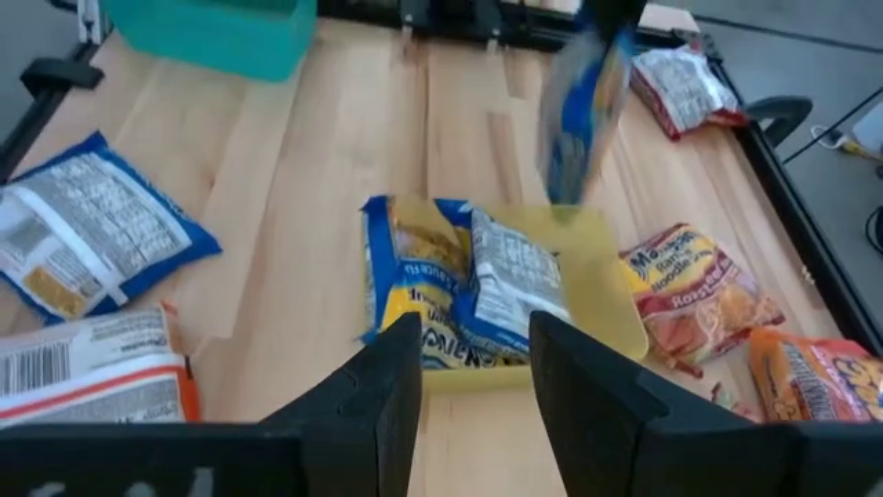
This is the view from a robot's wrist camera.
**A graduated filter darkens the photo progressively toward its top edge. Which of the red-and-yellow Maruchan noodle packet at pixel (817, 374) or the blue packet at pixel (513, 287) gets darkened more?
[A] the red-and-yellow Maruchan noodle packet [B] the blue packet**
B

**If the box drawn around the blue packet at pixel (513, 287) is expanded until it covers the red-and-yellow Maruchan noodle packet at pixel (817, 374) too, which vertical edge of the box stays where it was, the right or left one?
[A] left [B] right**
A

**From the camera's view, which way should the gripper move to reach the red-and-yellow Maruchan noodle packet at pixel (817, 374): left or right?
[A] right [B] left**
A

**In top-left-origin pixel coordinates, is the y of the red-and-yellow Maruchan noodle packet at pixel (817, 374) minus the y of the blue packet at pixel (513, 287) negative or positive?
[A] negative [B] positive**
B

